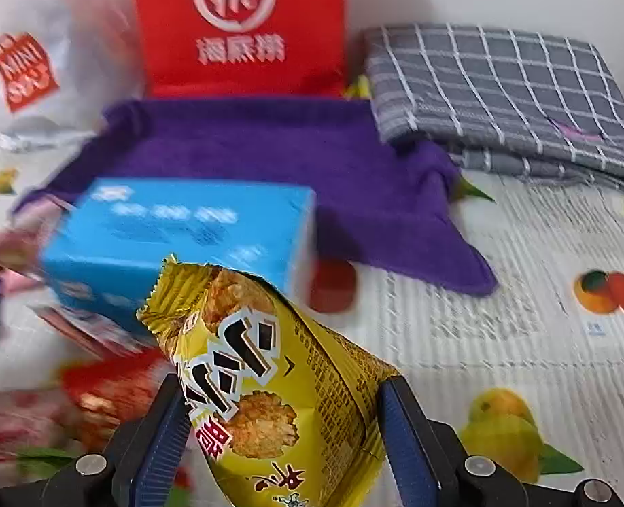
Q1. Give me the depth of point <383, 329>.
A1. 24.3 centimeters

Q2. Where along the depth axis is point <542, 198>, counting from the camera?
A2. 35.4 centimeters

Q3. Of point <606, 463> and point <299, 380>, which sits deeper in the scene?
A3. point <606, 463>

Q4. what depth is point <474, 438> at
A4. 18.7 centimeters

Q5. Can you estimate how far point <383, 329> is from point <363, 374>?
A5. 14.1 centimeters

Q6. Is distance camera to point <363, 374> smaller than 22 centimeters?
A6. yes

